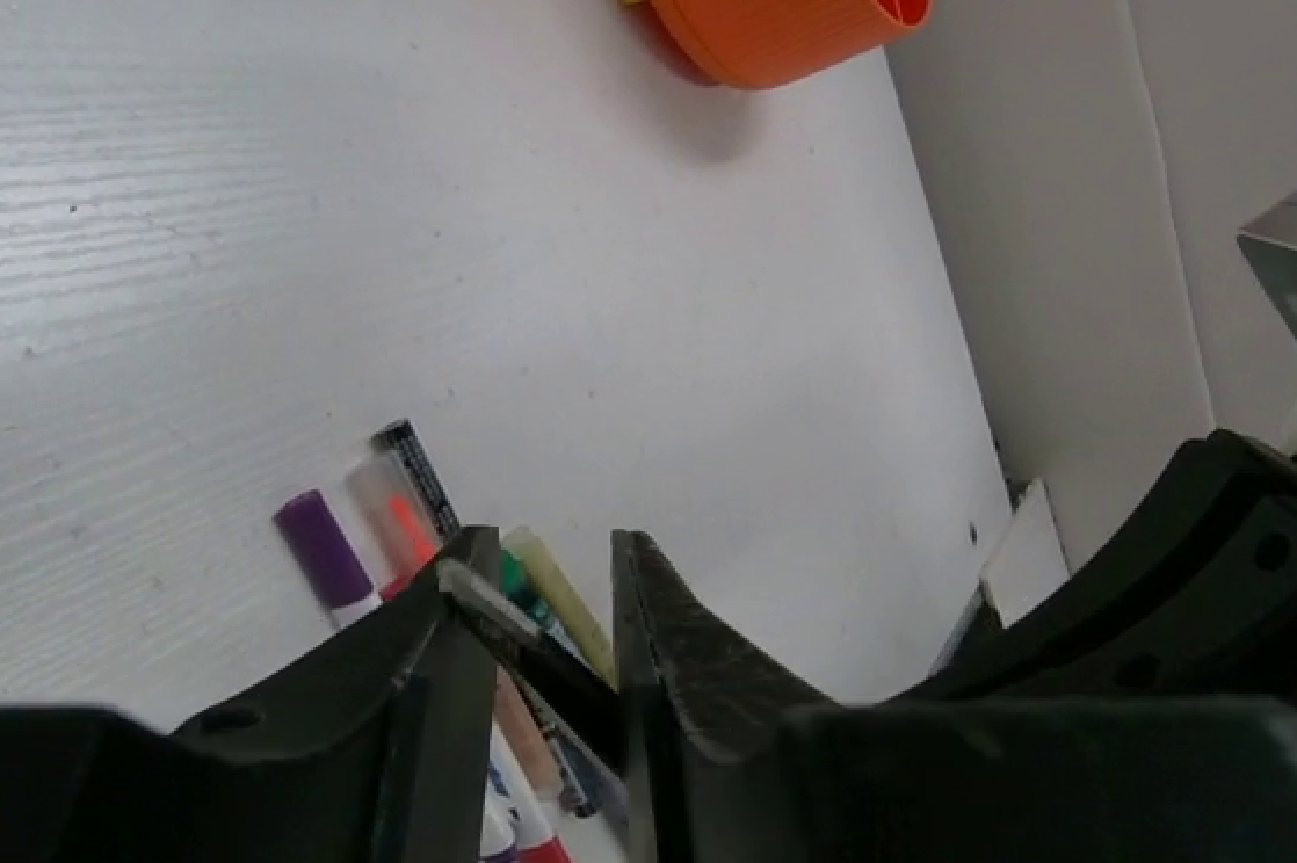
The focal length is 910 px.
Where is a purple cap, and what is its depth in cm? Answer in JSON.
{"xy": [312, 532], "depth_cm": 23.3}
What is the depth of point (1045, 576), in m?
0.718
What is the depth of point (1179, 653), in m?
0.174
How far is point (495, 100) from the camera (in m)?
0.321
